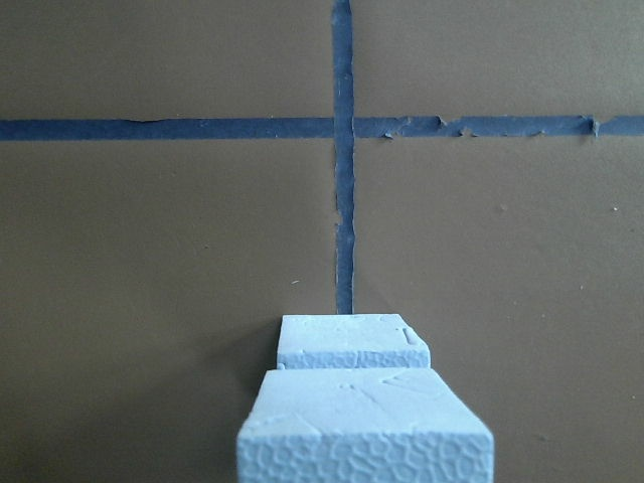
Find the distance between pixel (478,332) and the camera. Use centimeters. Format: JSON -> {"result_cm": 24.4}
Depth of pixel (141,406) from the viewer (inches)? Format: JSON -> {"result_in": 9.4}
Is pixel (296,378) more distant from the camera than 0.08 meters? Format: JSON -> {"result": true}
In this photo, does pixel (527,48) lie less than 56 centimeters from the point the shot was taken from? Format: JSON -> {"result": true}
